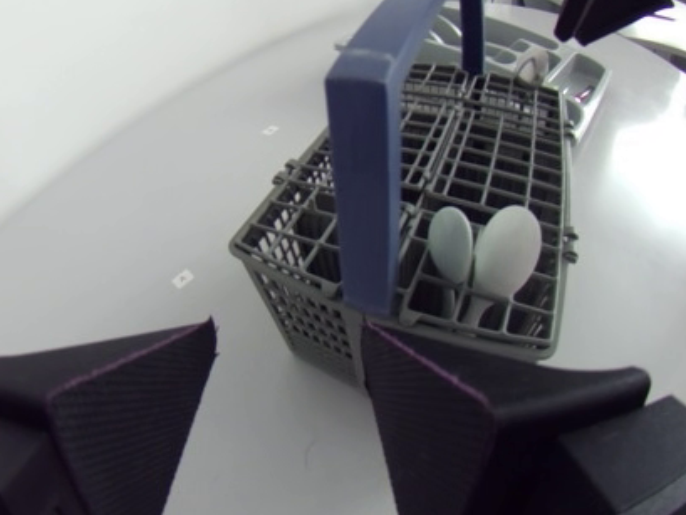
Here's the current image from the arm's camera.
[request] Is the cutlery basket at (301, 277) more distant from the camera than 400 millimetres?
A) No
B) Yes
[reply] A
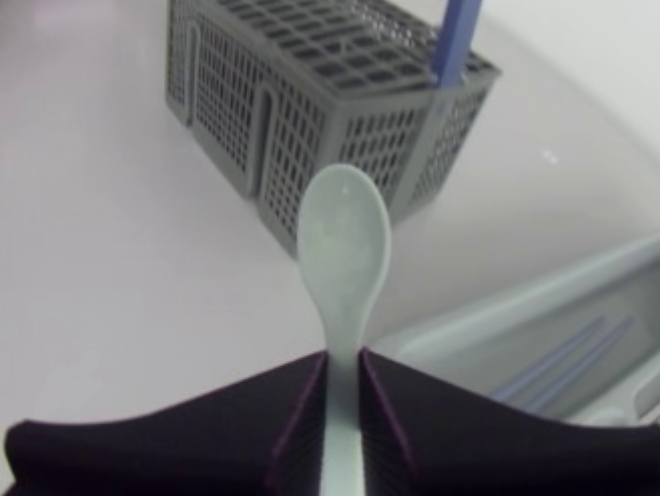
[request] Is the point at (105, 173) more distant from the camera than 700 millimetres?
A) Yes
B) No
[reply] B
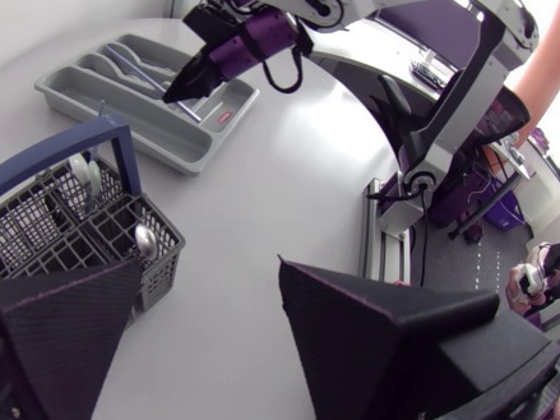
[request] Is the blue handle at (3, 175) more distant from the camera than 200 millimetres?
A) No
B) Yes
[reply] A
